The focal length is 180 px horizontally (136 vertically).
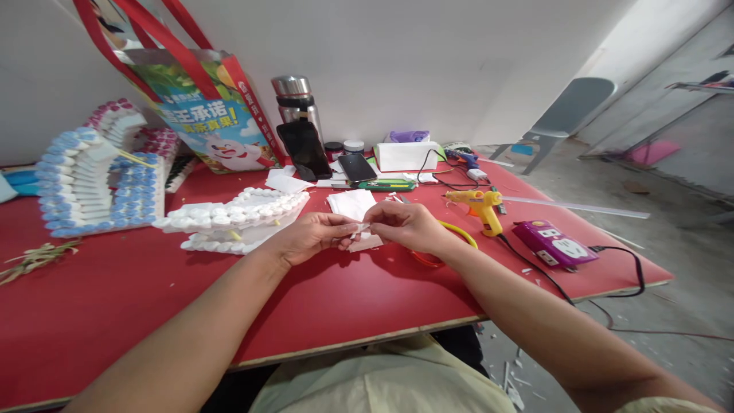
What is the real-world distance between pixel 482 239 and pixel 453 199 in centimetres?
11.2

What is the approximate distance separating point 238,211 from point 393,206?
242 millimetres

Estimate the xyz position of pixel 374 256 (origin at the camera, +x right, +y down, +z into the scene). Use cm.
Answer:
(1.5, 10.8, 29.3)

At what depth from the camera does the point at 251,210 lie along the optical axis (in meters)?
0.289

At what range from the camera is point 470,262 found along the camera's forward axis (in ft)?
0.678

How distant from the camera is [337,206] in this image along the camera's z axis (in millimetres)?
356

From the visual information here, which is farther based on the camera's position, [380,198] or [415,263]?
[380,198]

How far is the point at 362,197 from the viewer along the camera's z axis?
37.9cm

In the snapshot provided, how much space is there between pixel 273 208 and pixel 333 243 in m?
0.132

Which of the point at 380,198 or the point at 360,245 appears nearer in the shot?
the point at 360,245

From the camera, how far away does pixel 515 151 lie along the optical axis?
213.8cm

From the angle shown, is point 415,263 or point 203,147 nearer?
point 415,263

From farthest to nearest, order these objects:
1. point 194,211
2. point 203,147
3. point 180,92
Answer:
point 203,147, point 180,92, point 194,211

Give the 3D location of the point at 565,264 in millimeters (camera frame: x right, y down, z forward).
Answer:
(298, 114, 265)

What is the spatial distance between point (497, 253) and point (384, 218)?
0.705 feet

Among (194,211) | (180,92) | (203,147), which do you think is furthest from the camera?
(203,147)

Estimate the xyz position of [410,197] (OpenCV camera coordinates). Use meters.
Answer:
(0.104, -0.029, 0.406)

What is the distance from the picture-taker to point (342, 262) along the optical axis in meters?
0.281

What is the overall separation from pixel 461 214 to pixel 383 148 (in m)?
0.278

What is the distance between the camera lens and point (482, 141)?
621mm

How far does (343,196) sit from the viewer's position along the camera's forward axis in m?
0.383

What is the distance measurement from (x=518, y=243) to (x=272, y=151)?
58.6 centimetres

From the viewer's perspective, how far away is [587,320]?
0.599 ft
